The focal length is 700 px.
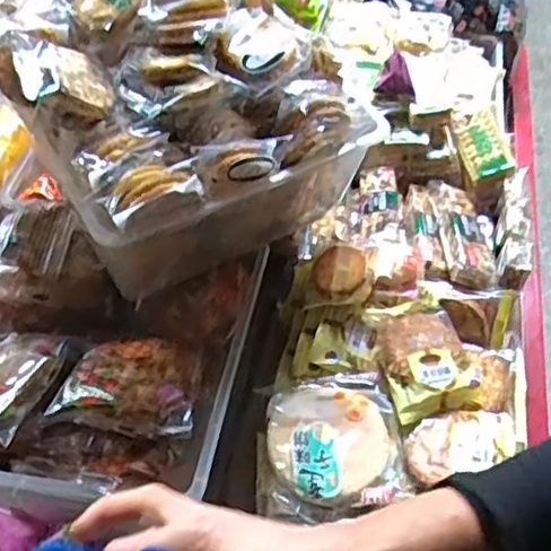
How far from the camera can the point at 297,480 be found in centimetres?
60.0

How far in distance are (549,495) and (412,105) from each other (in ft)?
1.938

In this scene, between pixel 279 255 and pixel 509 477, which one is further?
pixel 279 255

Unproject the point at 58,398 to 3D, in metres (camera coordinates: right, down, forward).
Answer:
(-0.188, 0.106, 0.628)

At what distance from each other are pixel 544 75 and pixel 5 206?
1949 millimetres

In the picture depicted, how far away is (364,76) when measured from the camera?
0.915 m

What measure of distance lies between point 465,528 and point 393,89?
637mm

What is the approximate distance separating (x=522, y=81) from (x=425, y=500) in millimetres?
975

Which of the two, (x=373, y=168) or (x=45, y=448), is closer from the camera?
(x=45, y=448)

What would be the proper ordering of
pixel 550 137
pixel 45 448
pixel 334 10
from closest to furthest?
pixel 45 448
pixel 334 10
pixel 550 137

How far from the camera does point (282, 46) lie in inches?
24.32

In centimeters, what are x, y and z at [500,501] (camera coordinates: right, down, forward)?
(12.1, 12.1, 37.7)

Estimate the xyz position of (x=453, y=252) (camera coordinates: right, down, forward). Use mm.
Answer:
(199, -26, 777)

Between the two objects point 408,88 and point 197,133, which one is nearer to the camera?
point 197,133

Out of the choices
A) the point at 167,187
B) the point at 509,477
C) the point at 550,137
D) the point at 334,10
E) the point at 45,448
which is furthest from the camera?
the point at 550,137

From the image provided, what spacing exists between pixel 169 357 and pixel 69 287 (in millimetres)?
118

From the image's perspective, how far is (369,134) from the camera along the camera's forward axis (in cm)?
64.8

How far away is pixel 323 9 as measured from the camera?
1025 millimetres

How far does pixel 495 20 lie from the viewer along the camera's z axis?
3.815 ft

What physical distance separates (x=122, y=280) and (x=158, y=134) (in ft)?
0.539

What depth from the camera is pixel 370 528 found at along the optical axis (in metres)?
0.374

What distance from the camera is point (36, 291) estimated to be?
0.691m

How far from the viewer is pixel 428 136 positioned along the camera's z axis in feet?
2.862
